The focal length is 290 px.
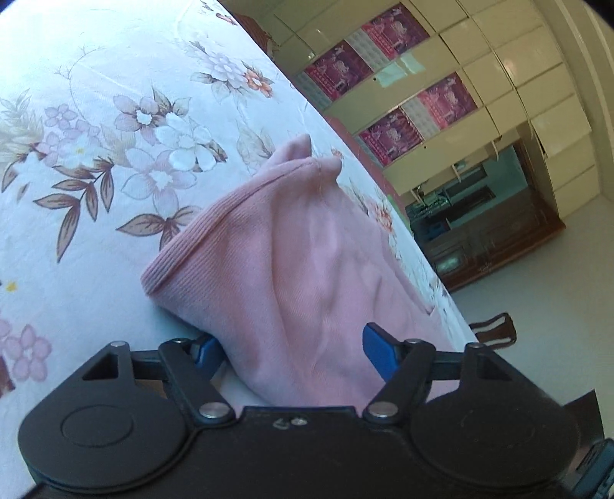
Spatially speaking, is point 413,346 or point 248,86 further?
point 248,86

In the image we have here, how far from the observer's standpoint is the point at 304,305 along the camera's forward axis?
0.18 m

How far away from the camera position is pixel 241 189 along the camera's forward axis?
16.3 cm

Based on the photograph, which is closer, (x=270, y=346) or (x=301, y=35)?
(x=270, y=346)

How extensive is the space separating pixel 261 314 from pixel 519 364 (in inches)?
105.85

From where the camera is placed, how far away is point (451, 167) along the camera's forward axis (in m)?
2.47

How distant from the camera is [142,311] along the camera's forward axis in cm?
11.2

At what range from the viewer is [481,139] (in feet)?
6.84

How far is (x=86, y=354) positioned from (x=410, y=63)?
262.3 cm

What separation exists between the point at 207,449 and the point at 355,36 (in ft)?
8.55

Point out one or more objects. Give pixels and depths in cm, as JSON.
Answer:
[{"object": "sweater", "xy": [292, 246], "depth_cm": 20.2}]

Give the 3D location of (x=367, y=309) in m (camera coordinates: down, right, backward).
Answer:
(0.040, 0.055, -0.227)

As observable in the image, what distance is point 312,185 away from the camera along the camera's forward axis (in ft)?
0.84

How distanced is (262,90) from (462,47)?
8.049 feet

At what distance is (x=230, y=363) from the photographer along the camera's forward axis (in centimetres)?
13.6

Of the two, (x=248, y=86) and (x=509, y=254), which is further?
(x=509, y=254)

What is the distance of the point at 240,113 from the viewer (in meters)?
0.26

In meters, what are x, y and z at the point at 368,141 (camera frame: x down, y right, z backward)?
(-1.068, 0.614, -2.361)
